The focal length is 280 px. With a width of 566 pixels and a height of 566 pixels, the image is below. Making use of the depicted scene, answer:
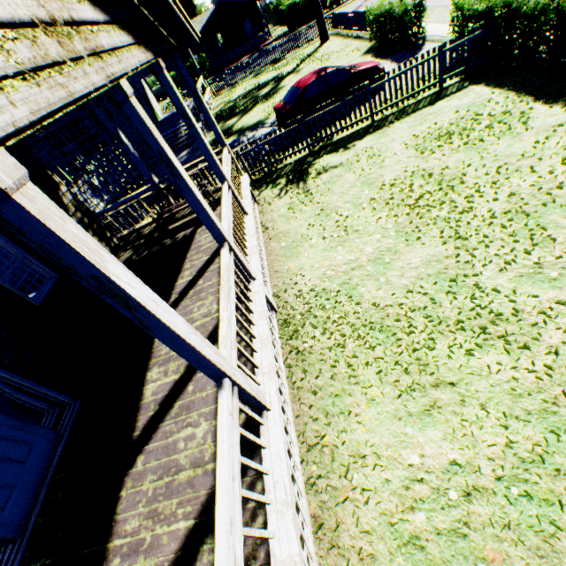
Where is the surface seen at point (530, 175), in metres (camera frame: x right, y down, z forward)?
(5.14, -2.23, 5.88)

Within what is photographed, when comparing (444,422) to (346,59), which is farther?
(346,59)

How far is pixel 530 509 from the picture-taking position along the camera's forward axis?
2959 millimetres

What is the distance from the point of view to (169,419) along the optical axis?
423cm

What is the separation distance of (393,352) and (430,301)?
118cm

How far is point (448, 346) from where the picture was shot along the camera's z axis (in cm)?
428

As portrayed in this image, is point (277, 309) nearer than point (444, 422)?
No

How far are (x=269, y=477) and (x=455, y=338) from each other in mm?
3297

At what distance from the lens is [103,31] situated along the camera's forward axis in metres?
3.32

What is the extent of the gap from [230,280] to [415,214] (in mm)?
4621

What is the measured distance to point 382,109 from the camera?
1026 cm

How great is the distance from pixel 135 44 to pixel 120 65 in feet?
4.06

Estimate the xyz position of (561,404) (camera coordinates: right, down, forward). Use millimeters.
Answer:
(3338, 1459, 3396)

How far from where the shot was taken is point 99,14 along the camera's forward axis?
11.1 ft

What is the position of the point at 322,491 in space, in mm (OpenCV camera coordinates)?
(524, 2771, 3766)

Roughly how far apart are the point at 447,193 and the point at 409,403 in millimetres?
4890

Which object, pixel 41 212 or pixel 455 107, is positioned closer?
pixel 41 212

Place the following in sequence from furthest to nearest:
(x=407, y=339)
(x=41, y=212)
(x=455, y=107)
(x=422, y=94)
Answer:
(x=422, y=94), (x=455, y=107), (x=407, y=339), (x=41, y=212)

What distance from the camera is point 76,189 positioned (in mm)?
12547

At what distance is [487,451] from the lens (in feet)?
11.1

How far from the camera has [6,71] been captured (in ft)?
5.74

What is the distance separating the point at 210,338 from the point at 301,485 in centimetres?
263

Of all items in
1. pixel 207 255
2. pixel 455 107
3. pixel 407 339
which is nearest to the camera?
pixel 407 339
